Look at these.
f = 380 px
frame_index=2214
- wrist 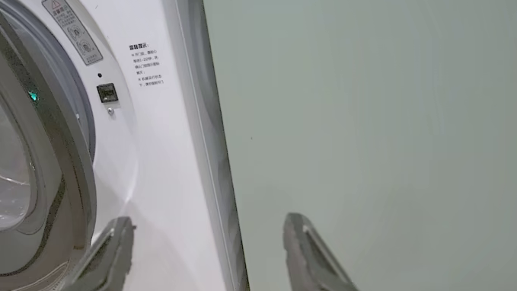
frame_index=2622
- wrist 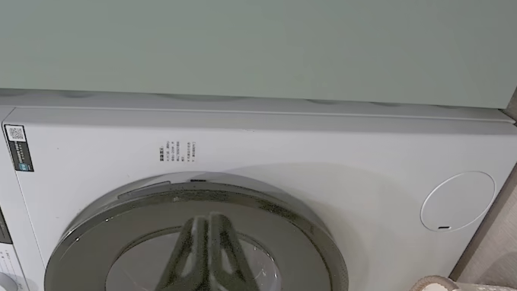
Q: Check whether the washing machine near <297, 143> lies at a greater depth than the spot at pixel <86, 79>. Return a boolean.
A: True
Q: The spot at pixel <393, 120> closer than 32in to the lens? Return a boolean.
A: True
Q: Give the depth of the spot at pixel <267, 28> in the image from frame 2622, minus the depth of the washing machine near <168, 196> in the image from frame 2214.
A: -2.7in.
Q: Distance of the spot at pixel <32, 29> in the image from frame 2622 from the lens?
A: 14.7in.
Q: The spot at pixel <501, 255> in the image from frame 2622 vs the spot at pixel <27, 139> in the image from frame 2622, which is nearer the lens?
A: The spot at pixel <27, 139> in the image from frame 2622.
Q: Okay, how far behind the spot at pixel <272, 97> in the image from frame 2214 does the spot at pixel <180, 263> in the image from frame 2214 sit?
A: 4.4in.
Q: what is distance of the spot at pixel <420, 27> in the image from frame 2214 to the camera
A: 15.8in.
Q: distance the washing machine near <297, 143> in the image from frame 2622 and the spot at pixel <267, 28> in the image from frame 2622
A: 5.9in.
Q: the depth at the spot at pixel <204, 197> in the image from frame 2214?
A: 19.2in.
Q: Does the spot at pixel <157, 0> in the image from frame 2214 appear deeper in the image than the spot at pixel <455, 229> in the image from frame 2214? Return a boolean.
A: False
